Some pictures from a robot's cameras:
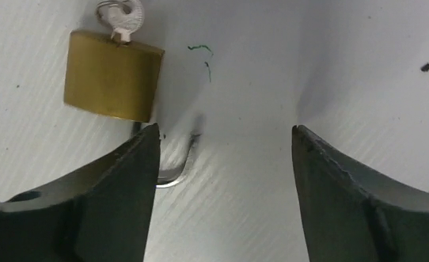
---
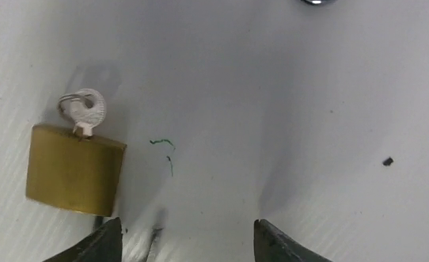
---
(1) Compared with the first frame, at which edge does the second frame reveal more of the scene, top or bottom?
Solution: top
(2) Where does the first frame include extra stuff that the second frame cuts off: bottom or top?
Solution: bottom
